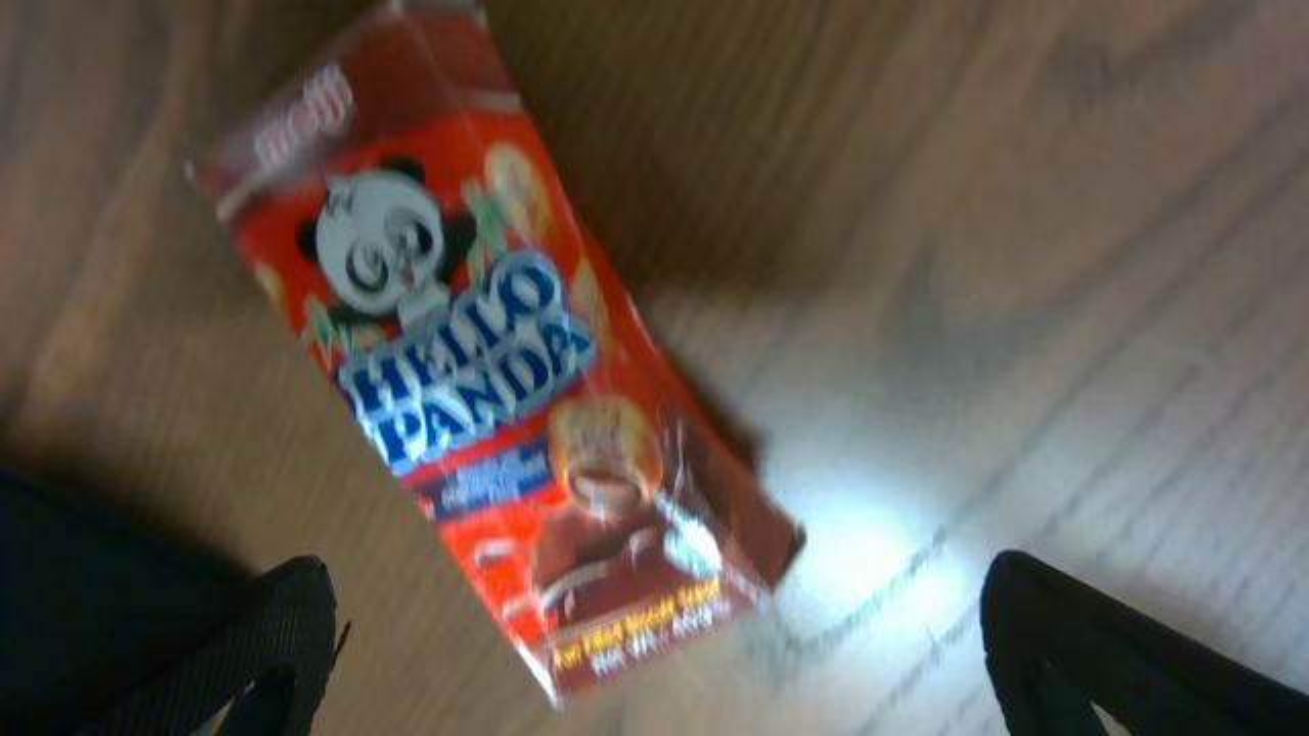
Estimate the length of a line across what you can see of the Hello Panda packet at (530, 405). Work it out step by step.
Actual size ≈ 13.8 cm
Edges: (315, 61), (678, 640)
Size in the image = √((678 - 315)² + (640 - 61)²) = 683 px
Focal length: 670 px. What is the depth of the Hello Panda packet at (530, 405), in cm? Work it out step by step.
Distance = focal length · actual size / size in the image = 670 · 13.8 / 683 = 13.5 cm
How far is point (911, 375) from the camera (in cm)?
17.4
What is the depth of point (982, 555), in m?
0.182
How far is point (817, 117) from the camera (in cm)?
16.4
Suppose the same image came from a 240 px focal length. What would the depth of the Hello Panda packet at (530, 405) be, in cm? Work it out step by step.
Distance = focal length · actual size / size in the image = 240 · 13.8 / 683 = 4.8 cm
